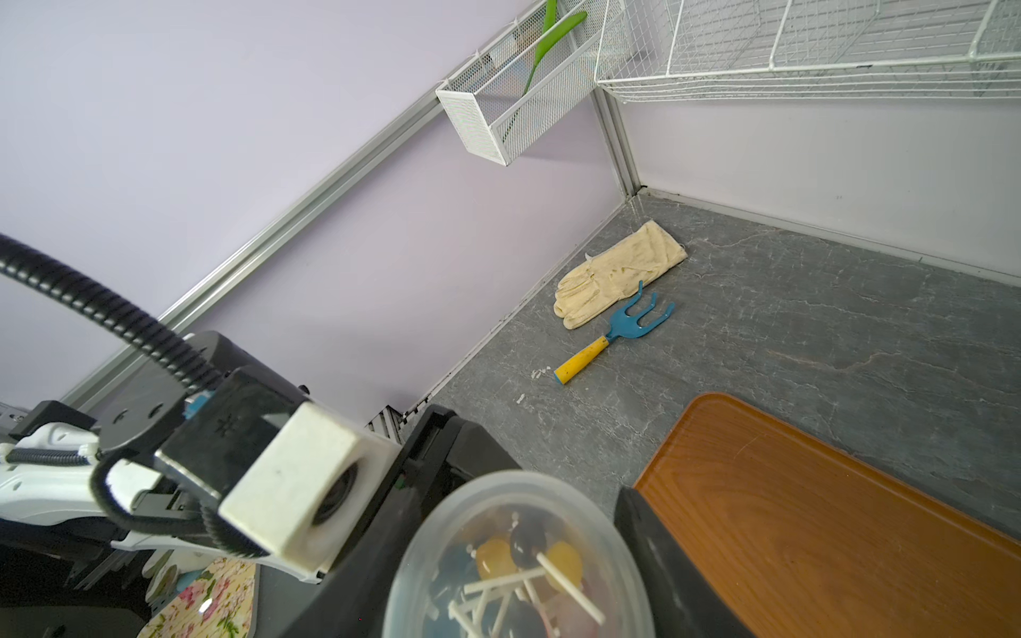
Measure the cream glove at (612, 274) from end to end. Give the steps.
True size ≈ 24.4 cm
Edge pixels: (554, 310), (672, 238)
Size in the image = √((672 − 554)² + (310 − 238)²) = 138 px
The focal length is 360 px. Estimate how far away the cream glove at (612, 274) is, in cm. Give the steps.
Depth = focal length × true size ÷ size in the image = 360 × 24.4 ÷ 138 = 63.7 cm
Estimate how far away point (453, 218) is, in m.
0.66
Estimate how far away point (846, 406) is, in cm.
39.0
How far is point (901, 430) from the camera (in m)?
0.36
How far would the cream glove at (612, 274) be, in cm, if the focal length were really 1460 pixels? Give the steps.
Depth = focal length × true size ÷ size in the image = 1460 × 24.4 ÷ 138 = 258.1 cm
